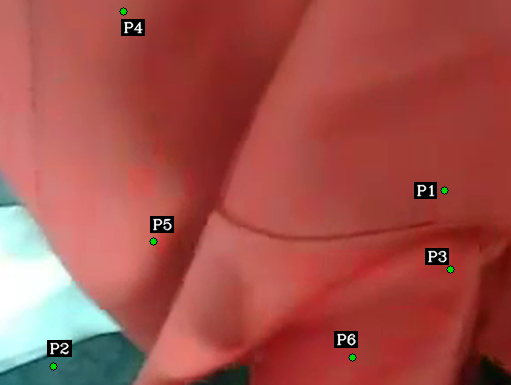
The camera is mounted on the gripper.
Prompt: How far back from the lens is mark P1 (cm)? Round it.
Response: 14

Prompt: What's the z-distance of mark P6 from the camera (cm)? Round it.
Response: 14

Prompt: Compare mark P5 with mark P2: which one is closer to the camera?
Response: mark P5

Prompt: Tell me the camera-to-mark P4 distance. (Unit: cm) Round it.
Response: 14

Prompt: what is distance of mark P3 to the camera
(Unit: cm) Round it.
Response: 14

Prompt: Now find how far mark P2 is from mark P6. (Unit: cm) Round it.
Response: 8

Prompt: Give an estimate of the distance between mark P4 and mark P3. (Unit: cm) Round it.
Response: 7

